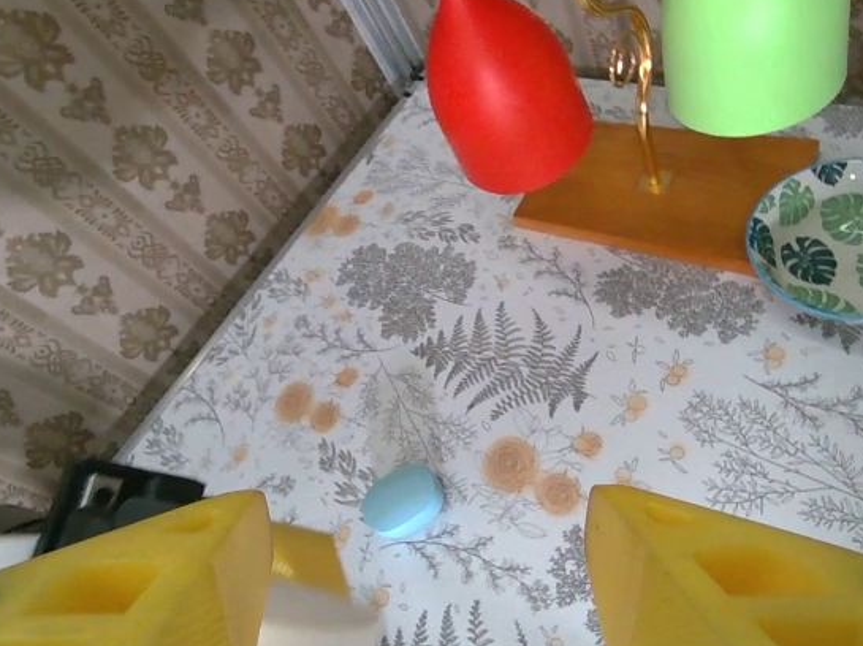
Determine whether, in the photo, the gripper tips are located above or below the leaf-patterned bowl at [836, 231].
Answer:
below
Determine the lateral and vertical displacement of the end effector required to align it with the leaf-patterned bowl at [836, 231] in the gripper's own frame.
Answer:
right: 288 mm, down: 75 mm
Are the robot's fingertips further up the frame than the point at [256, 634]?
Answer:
yes
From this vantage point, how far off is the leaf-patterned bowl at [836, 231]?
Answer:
422 mm
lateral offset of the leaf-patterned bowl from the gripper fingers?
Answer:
right: 288 mm
